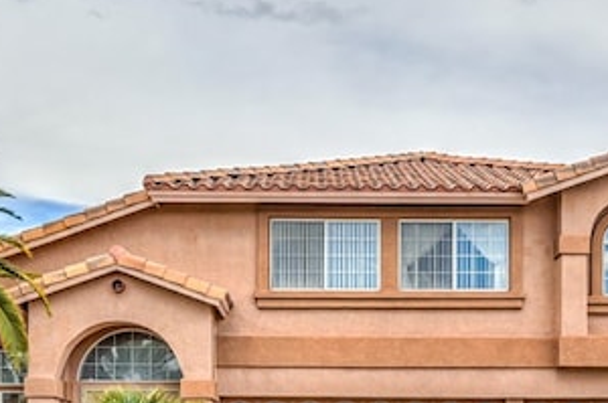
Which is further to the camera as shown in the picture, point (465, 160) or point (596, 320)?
point (465, 160)

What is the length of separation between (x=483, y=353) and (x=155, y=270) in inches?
248

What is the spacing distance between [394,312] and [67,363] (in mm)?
6140

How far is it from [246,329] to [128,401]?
15.9ft

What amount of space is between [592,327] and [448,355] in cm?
276

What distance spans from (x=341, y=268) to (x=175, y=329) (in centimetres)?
346

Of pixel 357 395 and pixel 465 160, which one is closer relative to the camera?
pixel 357 395

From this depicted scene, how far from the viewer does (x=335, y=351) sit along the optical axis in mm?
21120

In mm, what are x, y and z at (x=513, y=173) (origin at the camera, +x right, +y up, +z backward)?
(4356, 583, -23469)

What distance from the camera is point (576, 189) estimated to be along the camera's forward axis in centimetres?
2111

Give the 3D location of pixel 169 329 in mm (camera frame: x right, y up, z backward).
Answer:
(-2431, -2305, -20310)

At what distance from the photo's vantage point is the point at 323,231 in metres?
21.7

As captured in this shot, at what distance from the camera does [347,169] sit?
77.2ft

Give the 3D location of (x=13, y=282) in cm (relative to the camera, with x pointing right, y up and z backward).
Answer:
(-571, -160, -2225)

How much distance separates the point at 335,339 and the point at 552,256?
4417 mm

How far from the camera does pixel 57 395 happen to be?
20118 millimetres

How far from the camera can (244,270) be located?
852 inches

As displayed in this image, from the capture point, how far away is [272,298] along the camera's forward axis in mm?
21344

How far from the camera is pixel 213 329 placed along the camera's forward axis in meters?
20.8

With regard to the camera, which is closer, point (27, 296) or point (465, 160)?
point (27, 296)

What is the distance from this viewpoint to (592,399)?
21092 millimetres
